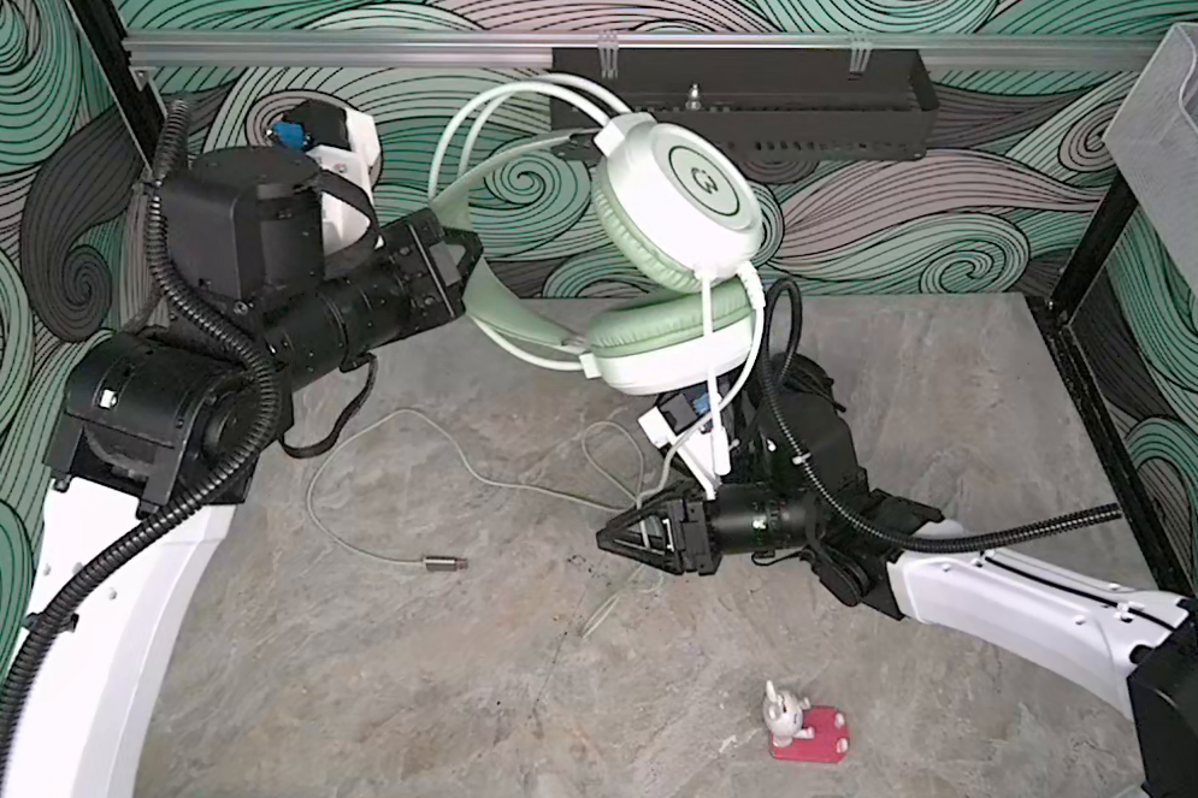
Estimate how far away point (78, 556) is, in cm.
37.4
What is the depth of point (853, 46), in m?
0.973
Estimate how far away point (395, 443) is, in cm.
109.6
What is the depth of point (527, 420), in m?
1.113
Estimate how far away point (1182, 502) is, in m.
1.043
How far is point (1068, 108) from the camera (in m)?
1.069
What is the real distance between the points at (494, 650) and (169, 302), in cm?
59.7
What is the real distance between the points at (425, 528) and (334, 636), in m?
0.152
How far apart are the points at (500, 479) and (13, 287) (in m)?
0.533
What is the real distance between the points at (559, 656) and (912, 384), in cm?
58.8
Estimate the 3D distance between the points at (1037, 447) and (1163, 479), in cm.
15.6
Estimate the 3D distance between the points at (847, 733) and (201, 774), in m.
0.618
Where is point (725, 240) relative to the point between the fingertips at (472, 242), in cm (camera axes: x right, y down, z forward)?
15.8, 1.9, -13.5
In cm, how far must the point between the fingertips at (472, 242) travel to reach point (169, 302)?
22.9
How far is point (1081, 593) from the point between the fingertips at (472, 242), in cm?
44.5
